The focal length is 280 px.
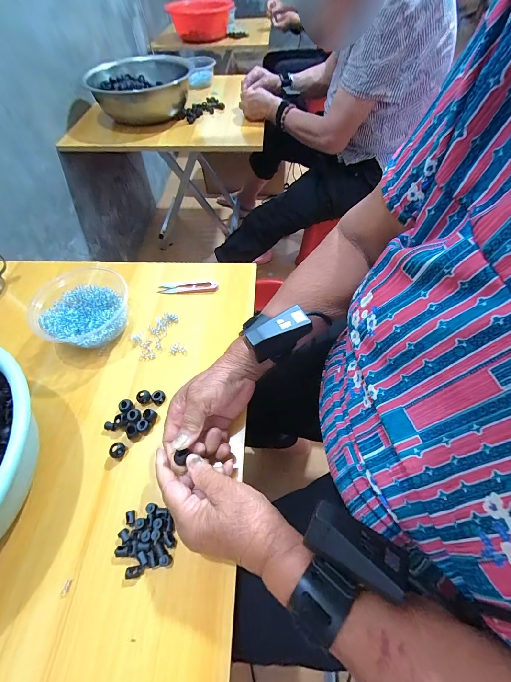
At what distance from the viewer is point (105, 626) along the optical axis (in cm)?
26.4

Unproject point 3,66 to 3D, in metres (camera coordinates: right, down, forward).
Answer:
(-0.569, -0.620, 0.640)

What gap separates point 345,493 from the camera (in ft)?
0.961

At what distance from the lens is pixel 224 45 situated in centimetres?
143.8

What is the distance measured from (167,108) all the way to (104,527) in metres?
1.022

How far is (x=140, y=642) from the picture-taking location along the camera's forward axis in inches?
10.19

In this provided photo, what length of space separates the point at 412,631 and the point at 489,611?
4.9 cm

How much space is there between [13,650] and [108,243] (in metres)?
1.070

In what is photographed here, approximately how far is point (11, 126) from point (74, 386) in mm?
707

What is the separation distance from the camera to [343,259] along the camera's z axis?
31.5cm

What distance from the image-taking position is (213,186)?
1.451 metres

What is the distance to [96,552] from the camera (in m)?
0.294

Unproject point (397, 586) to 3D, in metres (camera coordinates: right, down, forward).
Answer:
(0.093, 0.160, 0.185)

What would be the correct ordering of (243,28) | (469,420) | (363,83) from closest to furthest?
(469,420) < (363,83) < (243,28)

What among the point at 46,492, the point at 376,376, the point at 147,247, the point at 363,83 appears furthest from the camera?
the point at 147,247

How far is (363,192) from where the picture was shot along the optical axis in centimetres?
89.4

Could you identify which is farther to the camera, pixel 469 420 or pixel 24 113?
pixel 24 113

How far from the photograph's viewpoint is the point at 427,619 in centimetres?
18.7

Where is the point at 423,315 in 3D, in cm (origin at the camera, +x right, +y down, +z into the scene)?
(11.2, -1.7, 18.9)

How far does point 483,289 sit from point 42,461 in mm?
471

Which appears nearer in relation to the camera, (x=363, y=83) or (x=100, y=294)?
(x=100, y=294)

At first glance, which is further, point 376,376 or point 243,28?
point 243,28

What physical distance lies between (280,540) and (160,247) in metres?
1.286
